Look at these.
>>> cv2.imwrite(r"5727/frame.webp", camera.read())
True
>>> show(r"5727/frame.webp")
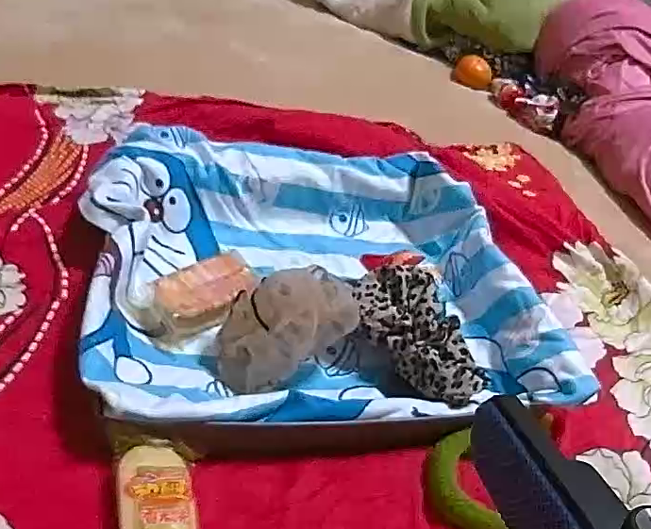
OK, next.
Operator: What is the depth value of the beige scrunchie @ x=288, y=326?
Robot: approx. 34.0 centimeters
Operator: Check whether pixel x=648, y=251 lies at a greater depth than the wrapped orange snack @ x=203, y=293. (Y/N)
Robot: Y
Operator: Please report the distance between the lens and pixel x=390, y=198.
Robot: approx. 51.5 centimeters
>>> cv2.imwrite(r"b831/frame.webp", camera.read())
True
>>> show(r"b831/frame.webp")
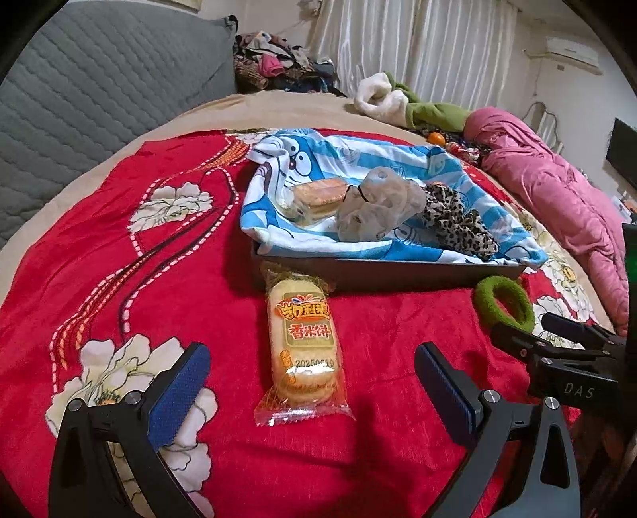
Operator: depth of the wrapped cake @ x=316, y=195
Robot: approx. 23.6 centimeters
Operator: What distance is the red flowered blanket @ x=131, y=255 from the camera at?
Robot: approx. 16.8 centimeters
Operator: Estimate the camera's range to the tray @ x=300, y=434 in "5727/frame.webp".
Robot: approx. 32.6 centimeters
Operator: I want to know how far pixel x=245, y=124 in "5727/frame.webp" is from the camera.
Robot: approx. 56.8 centimeters
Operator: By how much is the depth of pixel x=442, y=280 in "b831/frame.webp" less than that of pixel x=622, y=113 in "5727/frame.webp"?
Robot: 57.1 centimeters
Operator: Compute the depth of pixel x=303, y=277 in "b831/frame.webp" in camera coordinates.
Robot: approx. 16.9 centimeters
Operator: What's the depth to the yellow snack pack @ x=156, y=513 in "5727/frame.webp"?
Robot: approx. 25.8 centimeters
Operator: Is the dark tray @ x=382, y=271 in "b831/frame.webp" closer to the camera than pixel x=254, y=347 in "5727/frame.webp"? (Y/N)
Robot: Y
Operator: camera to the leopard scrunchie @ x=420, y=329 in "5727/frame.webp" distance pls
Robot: approx. 38.7 centimeters
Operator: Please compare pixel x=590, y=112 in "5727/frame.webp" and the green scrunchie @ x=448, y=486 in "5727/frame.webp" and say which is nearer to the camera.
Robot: the green scrunchie @ x=448, y=486 in "5727/frame.webp"
